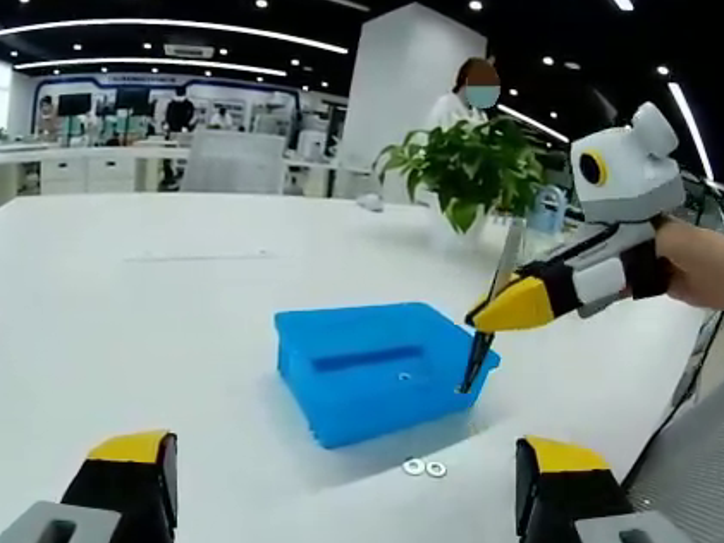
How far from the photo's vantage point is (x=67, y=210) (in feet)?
2.174

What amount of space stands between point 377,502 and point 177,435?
0.146 m

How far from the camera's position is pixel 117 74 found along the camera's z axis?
379.9cm

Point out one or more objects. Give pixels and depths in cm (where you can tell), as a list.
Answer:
- white table (38, 332)
- potted plant (468, 169): 68.9 cm

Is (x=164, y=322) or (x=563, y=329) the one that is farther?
(x=563, y=329)

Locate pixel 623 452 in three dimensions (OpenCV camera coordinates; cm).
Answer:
(25.3, 17.6, 25.0)

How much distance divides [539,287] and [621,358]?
1.309ft

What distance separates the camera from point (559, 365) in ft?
1.328

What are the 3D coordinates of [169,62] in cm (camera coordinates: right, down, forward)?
(-273.2, -298.2, 401.6)

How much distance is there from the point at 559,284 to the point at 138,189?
2860mm

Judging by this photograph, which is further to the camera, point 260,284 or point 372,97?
point 372,97

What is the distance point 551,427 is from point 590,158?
0.241 metres

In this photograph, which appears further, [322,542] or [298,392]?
[298,392]

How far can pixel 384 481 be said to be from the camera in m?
0.218

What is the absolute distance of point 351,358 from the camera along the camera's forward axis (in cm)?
34.6

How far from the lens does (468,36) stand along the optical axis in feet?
9.785

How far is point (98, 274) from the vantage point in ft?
1.356

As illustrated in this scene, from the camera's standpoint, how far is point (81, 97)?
338.4cm
